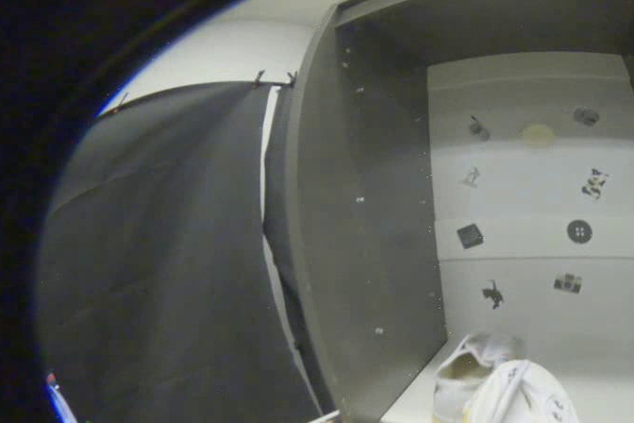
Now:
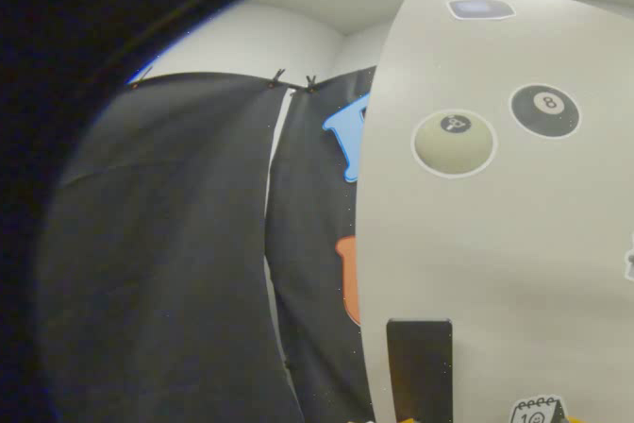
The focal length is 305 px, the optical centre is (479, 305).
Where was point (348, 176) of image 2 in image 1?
hidden
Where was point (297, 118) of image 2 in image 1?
[283, 111]
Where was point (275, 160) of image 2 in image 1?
[268, 152]
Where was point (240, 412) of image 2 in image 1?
[250, 395]
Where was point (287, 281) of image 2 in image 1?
[288, 263]
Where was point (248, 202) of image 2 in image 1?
[244, 194]
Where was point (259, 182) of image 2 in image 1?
[254, 174]
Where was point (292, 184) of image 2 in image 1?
[285, 171]
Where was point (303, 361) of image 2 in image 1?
[310, 341]
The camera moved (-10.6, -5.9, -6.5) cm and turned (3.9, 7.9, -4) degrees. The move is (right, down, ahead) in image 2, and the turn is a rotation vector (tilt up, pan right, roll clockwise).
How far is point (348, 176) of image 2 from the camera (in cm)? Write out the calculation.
Match in image 1: hidden, so can't triangulate
Estimated depth ~ 74.0 cm
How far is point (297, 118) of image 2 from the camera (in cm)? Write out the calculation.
Match in image 1: (283, 111)
Lens distortion: too large to triangulate
Estimated depth ~ 69.9 cm
